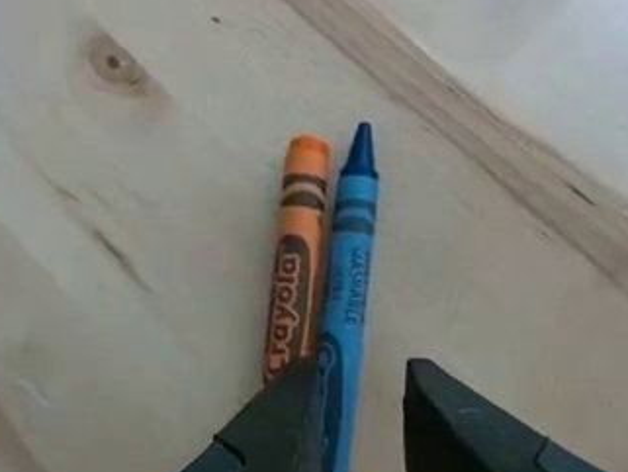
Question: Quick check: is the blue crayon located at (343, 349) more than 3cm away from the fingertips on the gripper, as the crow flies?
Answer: Nope

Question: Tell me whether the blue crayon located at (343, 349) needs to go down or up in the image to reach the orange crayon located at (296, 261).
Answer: Up

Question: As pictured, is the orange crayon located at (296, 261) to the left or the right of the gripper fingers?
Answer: Left

